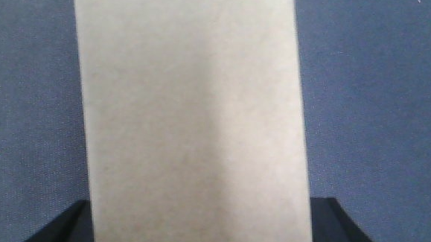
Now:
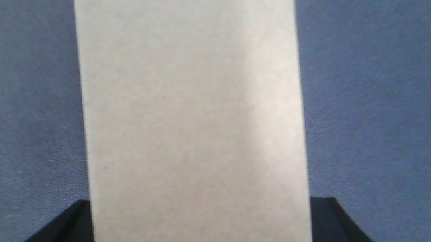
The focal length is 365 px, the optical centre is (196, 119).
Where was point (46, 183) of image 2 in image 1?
[42, 197]
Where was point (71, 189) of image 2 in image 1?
[62, 202]
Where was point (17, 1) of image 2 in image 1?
[27, 59]
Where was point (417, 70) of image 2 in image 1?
[321, 107]
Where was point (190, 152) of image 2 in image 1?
moved
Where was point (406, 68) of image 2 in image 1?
[313, 106]
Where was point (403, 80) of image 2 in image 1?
[312, 114]
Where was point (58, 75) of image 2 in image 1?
[56, 113]
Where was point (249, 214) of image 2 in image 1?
moved
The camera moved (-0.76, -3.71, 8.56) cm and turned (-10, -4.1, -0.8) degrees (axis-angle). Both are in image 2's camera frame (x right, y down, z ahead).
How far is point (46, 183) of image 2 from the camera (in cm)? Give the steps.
Same point in image 1: (42, 197)
Lens distortion: small
Corrected for the turn = (42, 197) rotated by (10, 4.1, 0.8) degrees = (74, 129)
Shift in y = 129 - 183 = -54 px
Pixels from centre = 129 - 119 = 10 px
Depth = (focal length * move down - pixels from centre * move ahead) / shift = (365 * (-3.71) - 10 * 8.56) / (-54) = (-1354.15 - 85.6) / (-54) = -1439.75 / (-54) = 26.7 cm
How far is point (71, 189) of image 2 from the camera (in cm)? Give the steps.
Same point in image 1: (62, 202)
Lens distortion: small
Corrected for the turn = (62, 202) rotated by (10, 4.1, 0.8) degrees = (93, 134)
Shift in y = 134 - 189 = -55 px
Pixels from centre = 134 - 119 = 15 px
Depth = (focal length * move down - pixels from centre * move ahead) / shift = (365 * (-3.71) - 15 * 8.56) / (-55) = (-1354.15 - 128.4) / (-55) = -1482.55 / (-55) = 27.0 cm
